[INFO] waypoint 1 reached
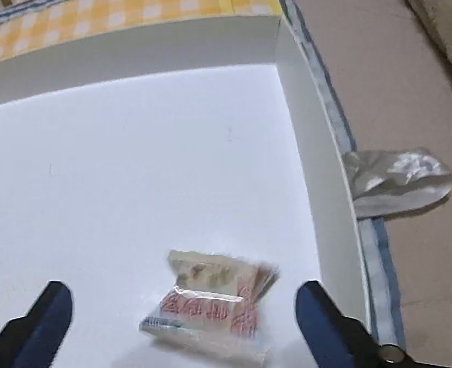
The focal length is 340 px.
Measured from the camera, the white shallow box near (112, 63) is 25 centimeters away.
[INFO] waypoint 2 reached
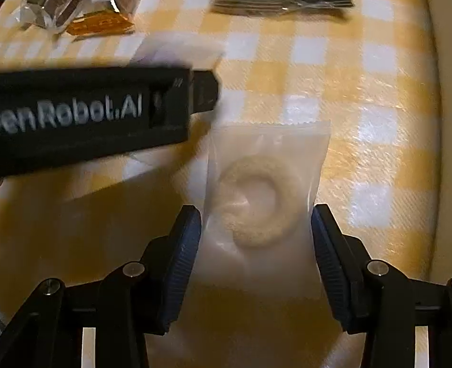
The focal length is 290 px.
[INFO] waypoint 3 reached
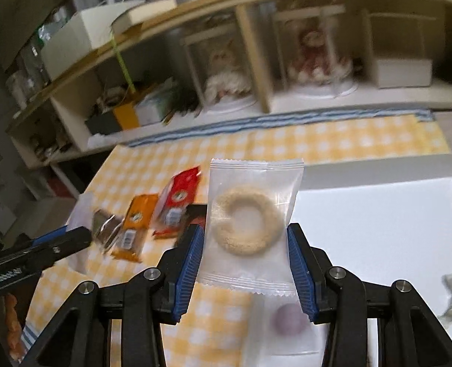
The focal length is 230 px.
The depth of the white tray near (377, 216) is 25 centimeters.
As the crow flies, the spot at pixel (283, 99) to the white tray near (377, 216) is 36 centimeters.
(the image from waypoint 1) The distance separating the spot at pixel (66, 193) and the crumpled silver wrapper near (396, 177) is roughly 23 centimeters.
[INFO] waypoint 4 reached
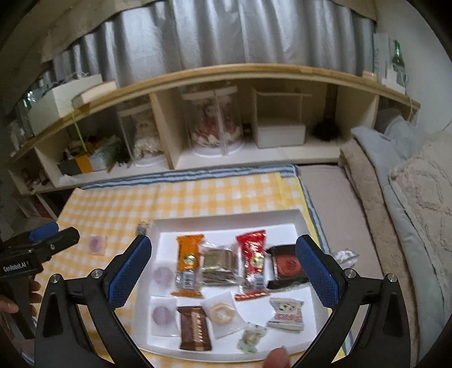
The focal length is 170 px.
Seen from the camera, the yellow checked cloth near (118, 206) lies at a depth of 42 centimeters.
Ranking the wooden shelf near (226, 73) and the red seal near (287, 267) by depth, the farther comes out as the wooden shelf.
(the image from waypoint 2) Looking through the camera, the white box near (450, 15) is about 8 centimeters away.
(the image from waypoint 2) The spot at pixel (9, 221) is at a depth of 17 centimeters.
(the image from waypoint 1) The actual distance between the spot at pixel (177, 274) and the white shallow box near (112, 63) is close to 18 centimeters.
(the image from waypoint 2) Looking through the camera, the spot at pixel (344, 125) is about 12 centimeters away.
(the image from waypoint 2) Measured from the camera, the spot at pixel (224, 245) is 13 centimeters away.
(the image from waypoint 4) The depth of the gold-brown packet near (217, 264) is 27 centimeters.
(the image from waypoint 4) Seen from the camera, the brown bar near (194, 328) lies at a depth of 21 centimeters.
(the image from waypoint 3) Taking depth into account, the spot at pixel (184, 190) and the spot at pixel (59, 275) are 30 centimeters apart.
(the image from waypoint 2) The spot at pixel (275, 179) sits 12 centimeters from the camera.
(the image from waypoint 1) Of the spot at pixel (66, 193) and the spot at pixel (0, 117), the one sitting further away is the spot at pixel (0, 117).
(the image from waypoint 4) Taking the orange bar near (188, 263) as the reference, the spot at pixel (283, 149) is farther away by 27 centimeters.
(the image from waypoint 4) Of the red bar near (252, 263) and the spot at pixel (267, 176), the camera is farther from the spot at pixel (267, 176).
